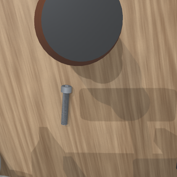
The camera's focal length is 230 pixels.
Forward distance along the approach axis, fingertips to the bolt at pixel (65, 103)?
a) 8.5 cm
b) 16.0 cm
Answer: a
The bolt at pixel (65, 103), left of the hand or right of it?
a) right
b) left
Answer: b
